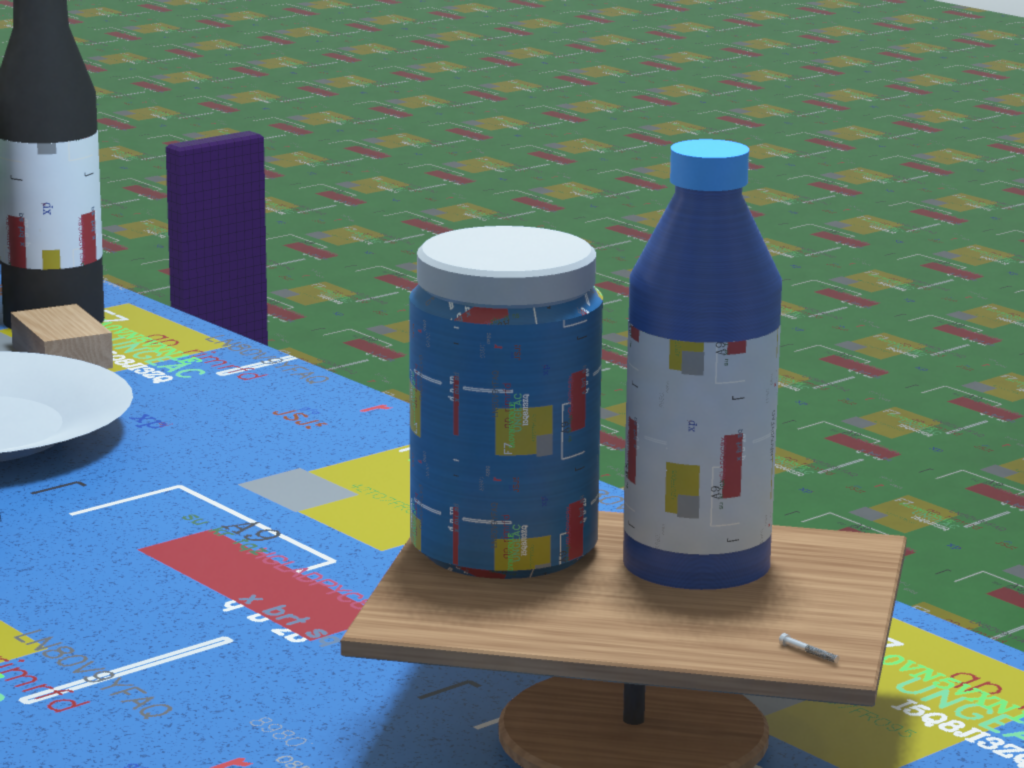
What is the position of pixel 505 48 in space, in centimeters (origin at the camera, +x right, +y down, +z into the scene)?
(-1.4, -73.9, 609.9)

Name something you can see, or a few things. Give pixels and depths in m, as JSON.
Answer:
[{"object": "block", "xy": [62, 334], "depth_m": 1.556}, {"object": "jar", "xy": [505, 401], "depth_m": 1.068}]

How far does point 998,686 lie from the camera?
45.91 inches

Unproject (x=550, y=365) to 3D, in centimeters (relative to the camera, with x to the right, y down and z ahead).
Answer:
(1.5, -0.7, 106.8)

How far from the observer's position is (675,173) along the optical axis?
106.0cm

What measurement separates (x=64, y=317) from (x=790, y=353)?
250.3 cm

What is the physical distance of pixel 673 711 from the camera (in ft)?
3.677

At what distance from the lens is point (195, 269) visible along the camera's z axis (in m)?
3.555

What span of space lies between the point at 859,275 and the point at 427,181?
916 millimetres

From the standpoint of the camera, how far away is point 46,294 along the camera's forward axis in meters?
1.618

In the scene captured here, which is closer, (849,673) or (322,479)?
(849,673)

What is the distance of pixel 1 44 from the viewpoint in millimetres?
6088

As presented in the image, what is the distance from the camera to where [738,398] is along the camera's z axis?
106.7 cm

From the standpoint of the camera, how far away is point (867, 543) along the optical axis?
1138 mm

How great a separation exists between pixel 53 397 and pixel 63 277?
149mm

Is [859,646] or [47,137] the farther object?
[47,137]

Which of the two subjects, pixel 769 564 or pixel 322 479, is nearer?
pixel 769 564

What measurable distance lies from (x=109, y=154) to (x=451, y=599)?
4.140 m
